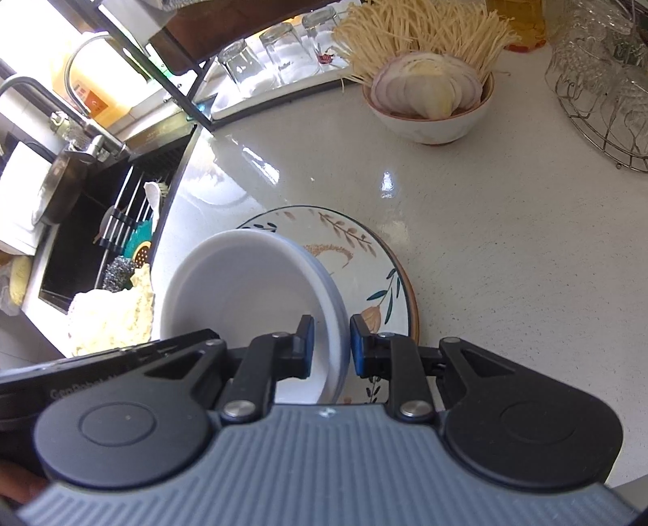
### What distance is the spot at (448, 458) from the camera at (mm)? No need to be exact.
About 40 mm

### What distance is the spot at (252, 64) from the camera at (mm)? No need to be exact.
About 391 mm

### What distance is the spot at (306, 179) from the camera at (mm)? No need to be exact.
About 307 mm

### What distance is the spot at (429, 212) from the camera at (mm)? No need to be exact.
About 243 mm

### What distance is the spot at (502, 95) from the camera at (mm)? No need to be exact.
About 258 mm

